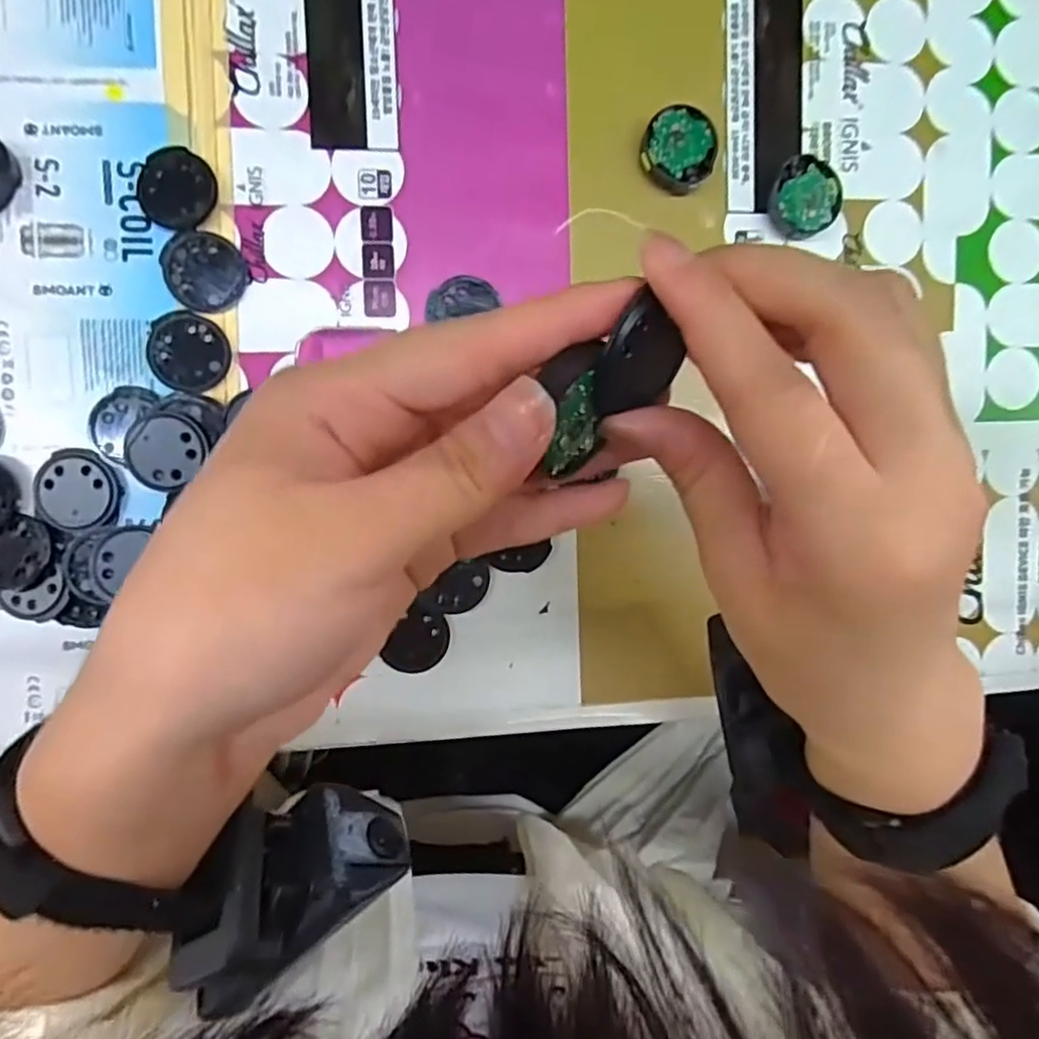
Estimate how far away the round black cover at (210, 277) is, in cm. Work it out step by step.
Endpoints: (161, 271), (249, 271)
Actual span ≈ 3.4 cm
Span in pixels = 249 - 161 = 88 px
Focal length ≈ 660 px
Depth = focal length * actual span / span in pixels = 660 * 3.4 / 88 = 25.5 cm
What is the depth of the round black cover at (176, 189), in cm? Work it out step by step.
Endpoints: (177, 145), (177, 232)
Actual span ≈ 3.3 cm
Span in pixels = 232 - 145 = 87 px
Depth = focal length * actual span / span in pixels = 660 * 3.3 / 87 = 25.0 cm
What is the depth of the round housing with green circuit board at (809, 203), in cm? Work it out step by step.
Endpoints: (803, 154), (803, 240)
Actual span ≈ 3.6 cm
Span in pixels = 240 - 154 = 86 px
Depth = focal length * actual span / span in pixels = 660 * 3.6 / 86 = 27.6 cm
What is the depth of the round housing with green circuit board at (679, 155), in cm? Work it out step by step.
Endpoints: (679, 104), (679, 196)
Actual span ≈ 3.8 cm
Span in pixels = 196 - 104 = 92 px
Depth = focal length * actual span / span in pixels = 660 * 3.8 / 92 = 27.3 cm
